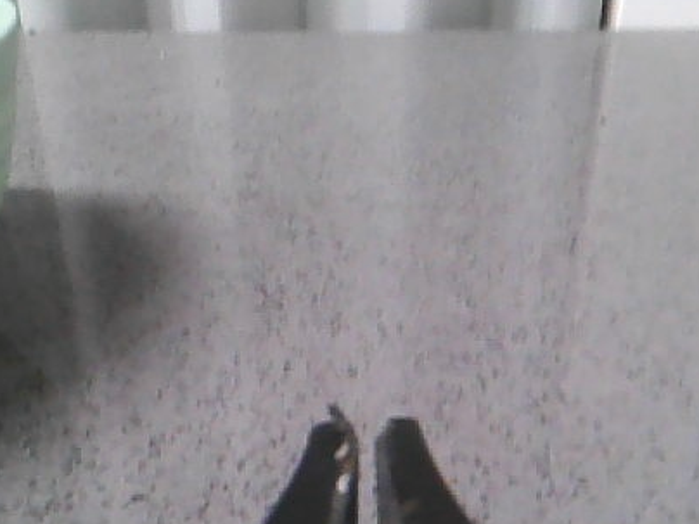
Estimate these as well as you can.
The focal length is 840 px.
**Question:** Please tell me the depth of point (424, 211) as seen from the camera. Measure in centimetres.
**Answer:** It's 35.9 cm away.

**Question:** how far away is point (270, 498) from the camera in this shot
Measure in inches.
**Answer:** Its depth is about 8.4 in.

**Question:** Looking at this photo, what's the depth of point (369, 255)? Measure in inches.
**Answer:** Estimated at 12.8 in.

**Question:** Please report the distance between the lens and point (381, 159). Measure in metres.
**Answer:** About 0.410 m.

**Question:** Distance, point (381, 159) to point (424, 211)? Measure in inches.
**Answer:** That's roughly 2.4 in.

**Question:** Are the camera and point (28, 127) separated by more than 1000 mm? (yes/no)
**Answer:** No.

